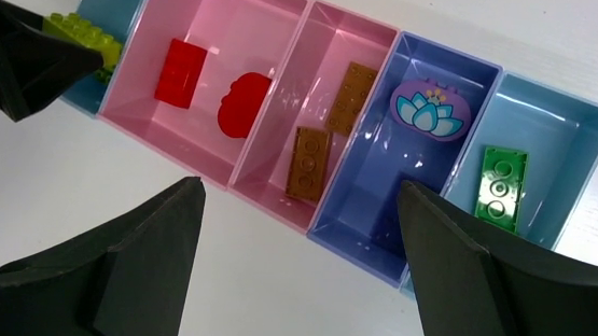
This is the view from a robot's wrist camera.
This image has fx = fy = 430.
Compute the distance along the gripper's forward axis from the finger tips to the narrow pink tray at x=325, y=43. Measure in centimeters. 22.4
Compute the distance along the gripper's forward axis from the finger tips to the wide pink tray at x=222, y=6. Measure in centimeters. 29.7
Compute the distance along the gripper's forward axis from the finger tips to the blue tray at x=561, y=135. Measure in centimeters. 12.8
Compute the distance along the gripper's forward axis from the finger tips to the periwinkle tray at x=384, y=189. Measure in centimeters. 11.9
